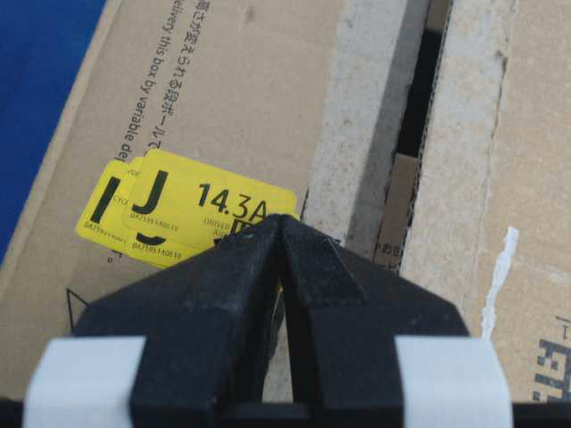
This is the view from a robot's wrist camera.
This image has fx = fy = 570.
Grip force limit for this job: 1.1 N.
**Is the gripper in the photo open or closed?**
Closed

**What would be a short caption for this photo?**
Gripper above labelled cardboard

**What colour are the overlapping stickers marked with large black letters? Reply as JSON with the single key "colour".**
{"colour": "yellow"}

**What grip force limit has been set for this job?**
1.1 N

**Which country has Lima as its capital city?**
Lima is the capital of Peru.

**Tell me the distance between the camera and the surface at column 98, row 352.**
7.0cm.

